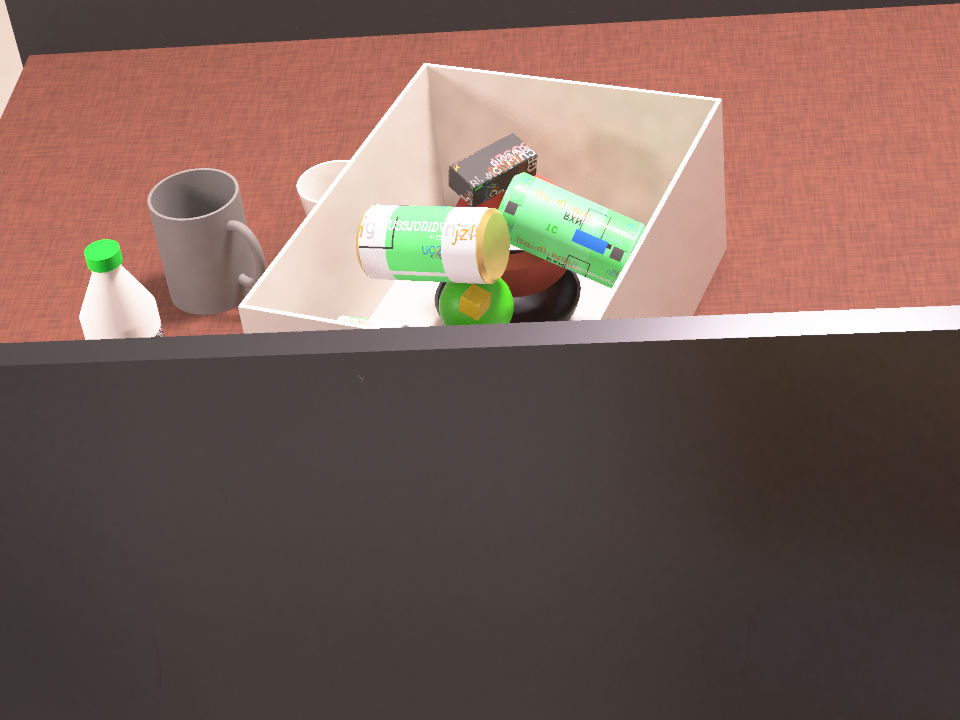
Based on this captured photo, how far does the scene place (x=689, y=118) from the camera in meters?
1.919

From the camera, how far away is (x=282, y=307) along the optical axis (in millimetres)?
1790

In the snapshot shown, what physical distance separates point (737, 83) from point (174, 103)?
0.630m

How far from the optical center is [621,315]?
1711mm

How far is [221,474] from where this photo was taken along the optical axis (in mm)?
1160

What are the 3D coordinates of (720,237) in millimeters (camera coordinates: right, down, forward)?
(231, -117, 1974)

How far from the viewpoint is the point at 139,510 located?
3.878ft

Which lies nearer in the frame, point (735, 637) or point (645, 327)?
point (645, 327)

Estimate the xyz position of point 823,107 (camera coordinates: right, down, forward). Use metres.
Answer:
(0.364, -0.267, 2.180)

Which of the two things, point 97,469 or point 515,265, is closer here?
point 97,469

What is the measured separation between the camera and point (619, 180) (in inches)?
78.54

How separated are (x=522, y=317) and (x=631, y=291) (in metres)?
0.229

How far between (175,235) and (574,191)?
0.392 meters

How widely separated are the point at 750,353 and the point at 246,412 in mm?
276

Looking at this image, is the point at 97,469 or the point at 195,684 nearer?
the point at 97,469

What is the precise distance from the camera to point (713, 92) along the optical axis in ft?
7.300

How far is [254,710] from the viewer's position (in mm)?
1285
